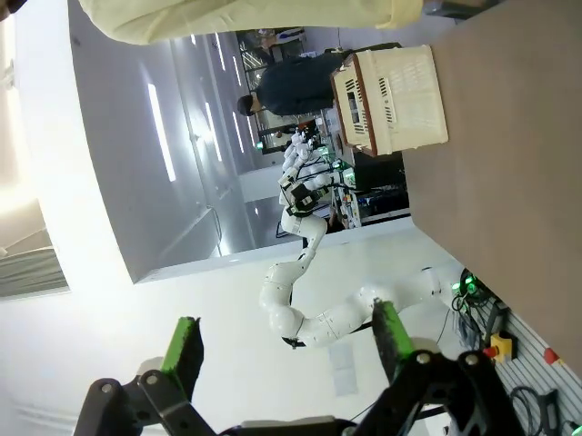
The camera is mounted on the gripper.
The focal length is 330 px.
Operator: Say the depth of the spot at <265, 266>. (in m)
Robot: Close to 2.232 m.
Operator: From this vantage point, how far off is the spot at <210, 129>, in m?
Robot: It's roughly 5.661 m from the lens.
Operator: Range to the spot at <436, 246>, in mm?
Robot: About 2135 mm from the camera.
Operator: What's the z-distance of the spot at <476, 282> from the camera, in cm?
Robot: Its depth is about 93.1 cm.
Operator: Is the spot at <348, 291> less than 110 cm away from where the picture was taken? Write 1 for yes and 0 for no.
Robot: 0
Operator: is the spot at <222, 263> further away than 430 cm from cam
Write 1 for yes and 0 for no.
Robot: 0
